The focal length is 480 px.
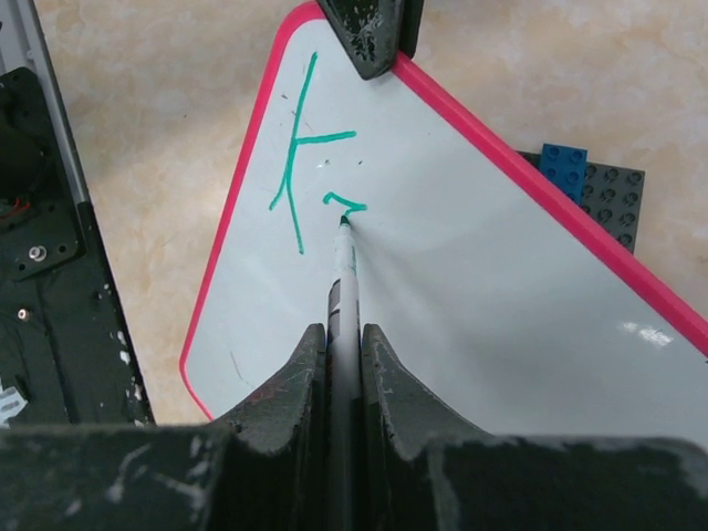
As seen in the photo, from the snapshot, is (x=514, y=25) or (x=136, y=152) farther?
(x=136, y=152)

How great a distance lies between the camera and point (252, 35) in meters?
0.433

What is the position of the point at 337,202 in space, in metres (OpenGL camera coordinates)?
(-0.006, 0.024, -0.186)

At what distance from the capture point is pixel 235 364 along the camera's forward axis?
29.3 centimetres

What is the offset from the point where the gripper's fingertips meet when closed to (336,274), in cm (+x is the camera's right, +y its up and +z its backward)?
(-0.4, 1.8, -0.9)

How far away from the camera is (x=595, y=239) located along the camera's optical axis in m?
0.128

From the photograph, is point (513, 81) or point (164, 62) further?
point (164, 62)

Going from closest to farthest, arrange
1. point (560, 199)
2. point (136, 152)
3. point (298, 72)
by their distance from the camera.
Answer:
1. point (560, 199)
2. point (298, 72)
3. point (136, 152)

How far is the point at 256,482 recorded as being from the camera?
38mm

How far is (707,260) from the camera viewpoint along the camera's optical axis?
0.343 metres

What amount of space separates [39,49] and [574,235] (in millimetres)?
535

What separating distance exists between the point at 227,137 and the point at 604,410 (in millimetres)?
366

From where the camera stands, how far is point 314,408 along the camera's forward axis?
0.080 m

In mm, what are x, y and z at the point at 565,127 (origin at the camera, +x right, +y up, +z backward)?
(168, 109, -376)

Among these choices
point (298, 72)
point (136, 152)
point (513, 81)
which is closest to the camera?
point (298, 72)

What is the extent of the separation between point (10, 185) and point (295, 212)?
33.7cm

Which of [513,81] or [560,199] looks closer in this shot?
[560,199]

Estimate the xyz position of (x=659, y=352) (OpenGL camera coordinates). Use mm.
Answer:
(85, -24, -130)

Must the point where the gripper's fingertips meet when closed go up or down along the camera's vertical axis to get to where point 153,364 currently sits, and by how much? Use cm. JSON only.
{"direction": "down", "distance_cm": 6.0}

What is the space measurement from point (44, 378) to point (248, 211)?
29.9cm

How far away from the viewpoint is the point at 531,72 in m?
0.388

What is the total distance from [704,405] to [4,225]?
0.510 metres

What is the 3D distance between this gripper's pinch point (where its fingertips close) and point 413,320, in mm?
47

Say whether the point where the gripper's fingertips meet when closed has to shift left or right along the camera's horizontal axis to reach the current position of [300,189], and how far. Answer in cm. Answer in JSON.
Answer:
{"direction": "left", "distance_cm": 2.1}

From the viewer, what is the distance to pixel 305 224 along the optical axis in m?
0.202

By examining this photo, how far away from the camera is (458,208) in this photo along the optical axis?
6.03 inches

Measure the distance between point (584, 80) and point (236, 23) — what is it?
0.308 metres
